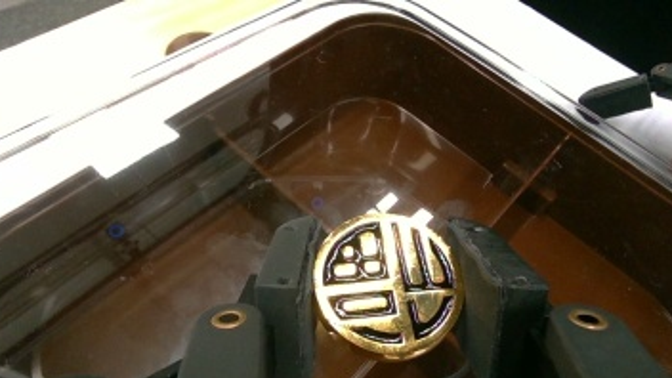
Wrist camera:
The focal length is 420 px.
(1) I'm wondering whether the round gold knob is less wide than 0.07 m. Reply YES or NO.
Solution: YES.
